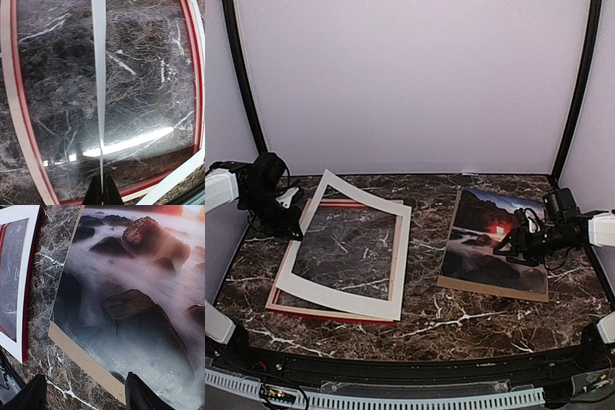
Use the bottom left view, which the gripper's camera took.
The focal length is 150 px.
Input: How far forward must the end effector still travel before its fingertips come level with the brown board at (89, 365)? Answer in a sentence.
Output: In the pointing direction, the distance still to close between the jaws and the brown board at (89, 365) is 7.7 centimetres.
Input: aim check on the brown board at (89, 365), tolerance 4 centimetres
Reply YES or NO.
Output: NO
